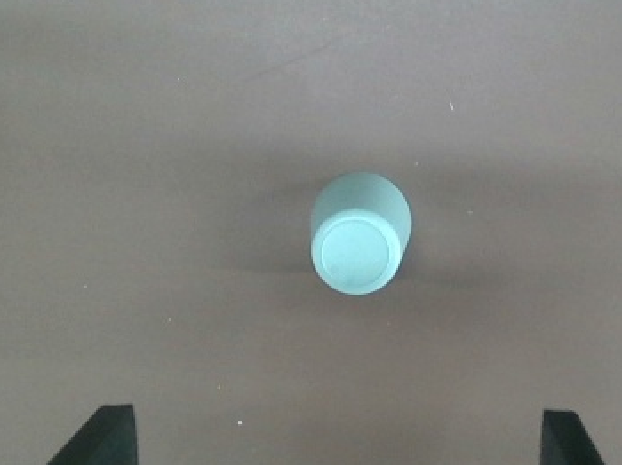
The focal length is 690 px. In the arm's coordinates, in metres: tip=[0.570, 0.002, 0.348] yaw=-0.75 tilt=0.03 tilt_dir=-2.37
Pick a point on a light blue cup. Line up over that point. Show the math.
Light blue cup: at (361, 217)
Going straight down, the gripper lands at: (371, 208)
Offset right in the picture ≈ -0.006 m
Offset up in the picture ≈ -0.004 m
Picture right, in the arm's axes = (cos(yaw), sin(yaw)) = (cos(-0.75), sin(-0.75)) = (0.732, -0.682)
Picture up, in the arm's axes = (-sin(yaw), cos(yaw)) = (0.682, 0.732)
Move = offset right × picture right + offset up × picture up = -0.006 × (0.732, -0.682) + (-0.004) × (0.682, 0.732) = (-0.007, 0.001) m
New position = tip + move = (0.570, 0.002) + (-0.007, 0.001) = (0.563, 0.003) m
Length of the move = √((-0.007)² + 0.001²) = 0.007 m
Lined up to begin with (within 0.02 m)? 0.007 < 0.02, so yes
